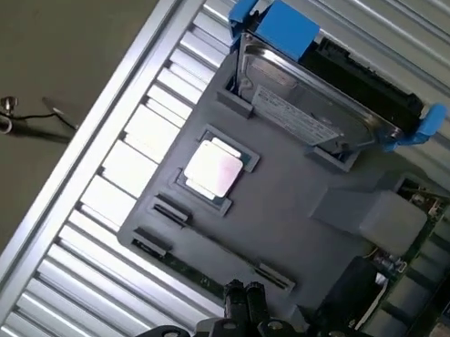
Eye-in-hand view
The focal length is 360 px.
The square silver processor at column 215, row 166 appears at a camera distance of 32 cm.
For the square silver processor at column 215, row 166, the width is 4 cm.
